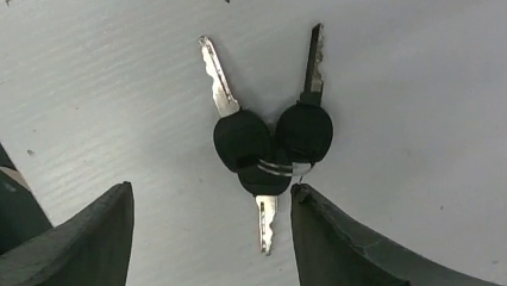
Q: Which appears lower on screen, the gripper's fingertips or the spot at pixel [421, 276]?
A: The spot at pixel [421, 276]
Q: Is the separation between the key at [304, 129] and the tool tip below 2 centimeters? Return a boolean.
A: False
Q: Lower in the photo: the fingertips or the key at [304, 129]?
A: The fingertips
